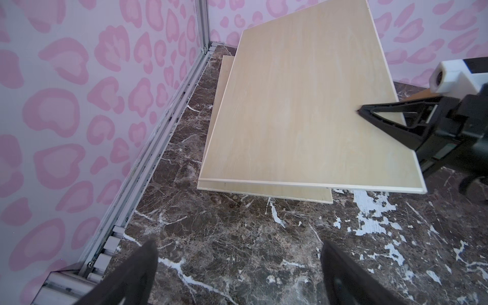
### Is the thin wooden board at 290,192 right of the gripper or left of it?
right

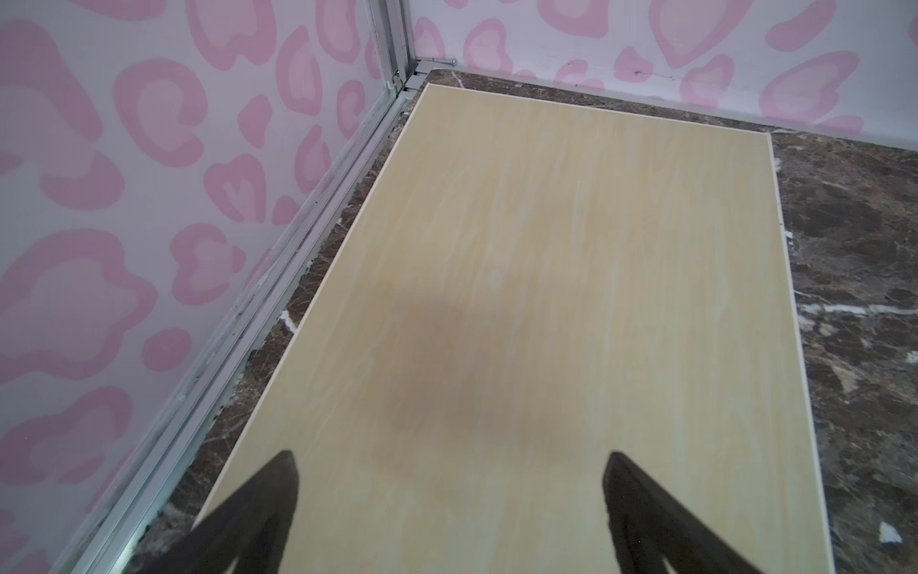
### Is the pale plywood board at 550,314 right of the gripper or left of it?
right

